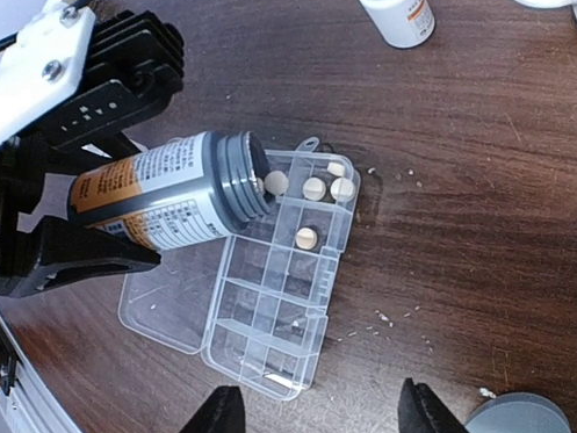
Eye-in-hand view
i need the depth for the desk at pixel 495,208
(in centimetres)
16.3 cm
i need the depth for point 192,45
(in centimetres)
32.1 cm
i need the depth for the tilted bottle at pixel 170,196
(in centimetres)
17.0 cm
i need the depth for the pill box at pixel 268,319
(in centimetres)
21.3 cm
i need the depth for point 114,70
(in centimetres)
9.7 cm
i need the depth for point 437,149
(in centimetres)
18.4 cm
